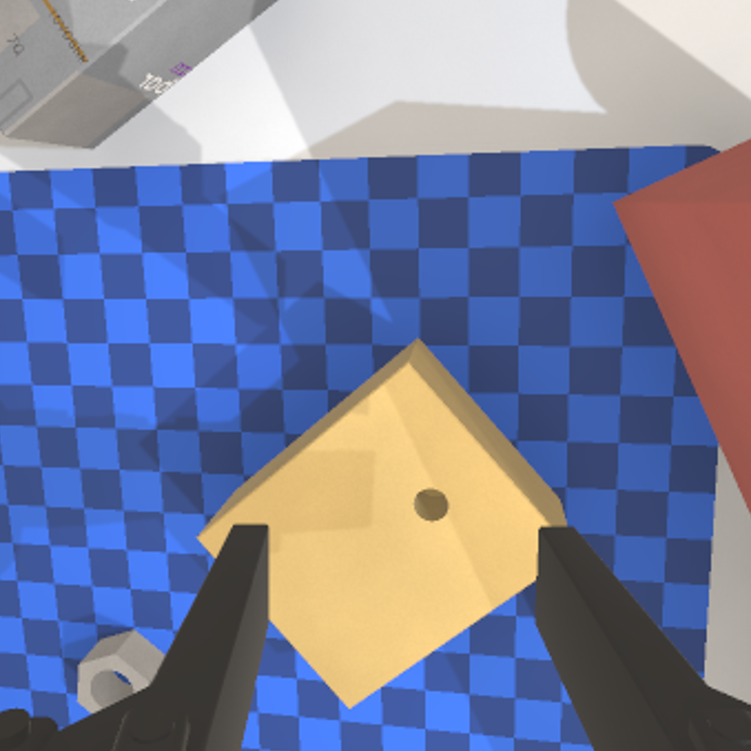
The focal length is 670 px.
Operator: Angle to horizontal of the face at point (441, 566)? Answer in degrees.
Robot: Approximately 0 degrees.
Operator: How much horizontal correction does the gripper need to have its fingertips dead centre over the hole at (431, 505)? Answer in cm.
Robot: Approximately 1 cm.
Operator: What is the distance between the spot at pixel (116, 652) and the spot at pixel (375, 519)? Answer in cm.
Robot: Approximately 11 cm.
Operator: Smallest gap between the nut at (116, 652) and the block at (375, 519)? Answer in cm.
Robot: Approximately 6 cm.
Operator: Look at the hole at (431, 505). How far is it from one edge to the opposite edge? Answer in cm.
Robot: Approximately 1 cm.
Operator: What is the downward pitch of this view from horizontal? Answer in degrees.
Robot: Approximately 73 degrees.
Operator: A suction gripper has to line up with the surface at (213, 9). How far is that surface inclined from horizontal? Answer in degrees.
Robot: Approximately 90 degrees.
